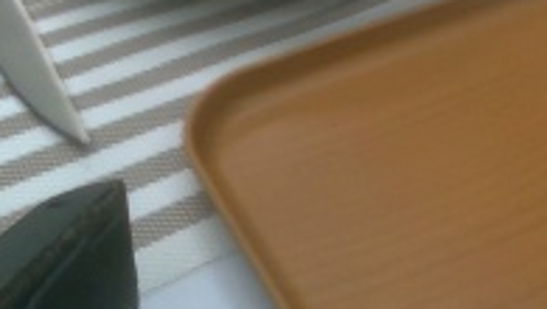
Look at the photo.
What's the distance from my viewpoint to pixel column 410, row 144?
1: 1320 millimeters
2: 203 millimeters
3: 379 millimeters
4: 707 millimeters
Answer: 2
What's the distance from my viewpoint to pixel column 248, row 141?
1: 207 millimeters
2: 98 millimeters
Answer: 1
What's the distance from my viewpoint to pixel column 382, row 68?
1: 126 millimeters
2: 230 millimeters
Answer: 2
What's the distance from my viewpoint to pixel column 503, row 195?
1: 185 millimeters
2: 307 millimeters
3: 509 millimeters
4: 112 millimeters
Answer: 1
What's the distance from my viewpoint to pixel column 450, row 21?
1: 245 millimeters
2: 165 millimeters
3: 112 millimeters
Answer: 1
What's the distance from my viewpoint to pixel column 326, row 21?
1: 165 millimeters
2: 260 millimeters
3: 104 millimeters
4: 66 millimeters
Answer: 2
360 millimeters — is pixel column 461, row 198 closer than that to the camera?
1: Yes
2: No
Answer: 1
